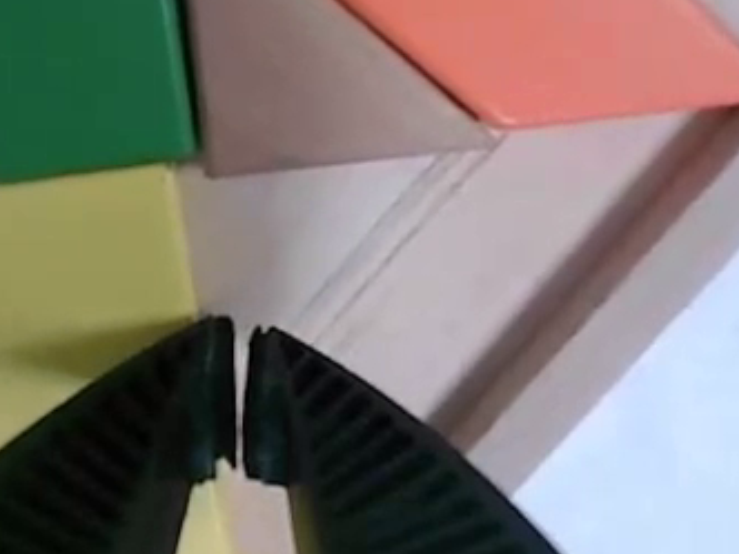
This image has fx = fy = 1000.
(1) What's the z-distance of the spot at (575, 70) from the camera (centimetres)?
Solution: approx. 12.0 cm
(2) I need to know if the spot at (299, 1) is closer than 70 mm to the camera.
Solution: no
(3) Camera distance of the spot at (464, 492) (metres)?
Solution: approx. 0.101 m
